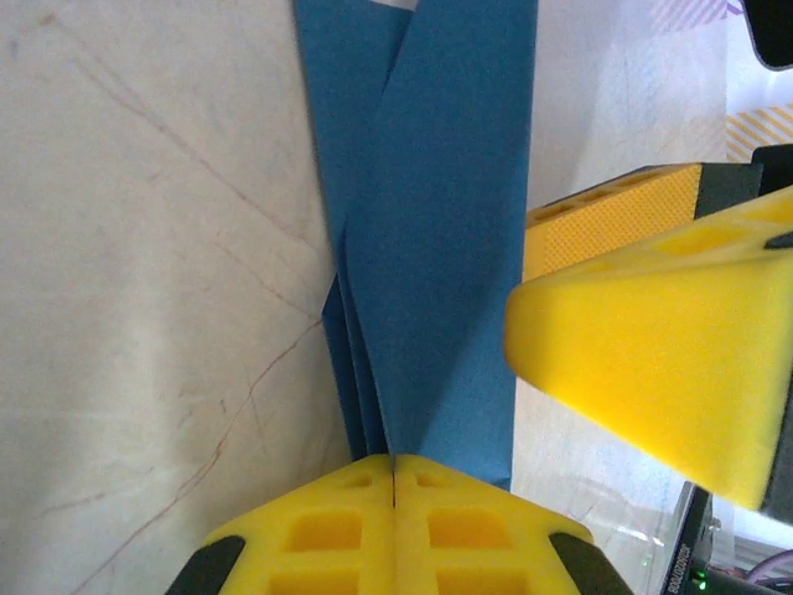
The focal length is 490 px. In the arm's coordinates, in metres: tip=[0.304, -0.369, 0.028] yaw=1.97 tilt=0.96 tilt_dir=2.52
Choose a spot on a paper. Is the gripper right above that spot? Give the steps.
Paper: pixel (419, 93)
Spot straight below the gripper: (366, 474)
Gap right in the image ≈ 0.007 m
Gap up in the image ≈ 0.076 m
Image right, in the arm's axes = (cos(yaw), sin(yaw)) = (cos(1.97), sin(1.97)) = (-0.389, 0.921)
Image up, in the arm's axes = (-sin(yaw), cos(yaw)) = (-0.921, -0.389)
Move = gap right × image right + gap up × image up = 0.007 × (-0.389, 0.921) + 0.076 × (-0.921, -0.389) = (-0.073, -0.023) m
Goal = tip + move = (0.304, -0.369) + (-0.073, -0.023) = (0.231, -0.392) m
Distance to move = √((-0.073)² + (-0.023)²) = 0.077 m
Lined up (within 0.02 m)? 0.077 ≥ 0.02, so no
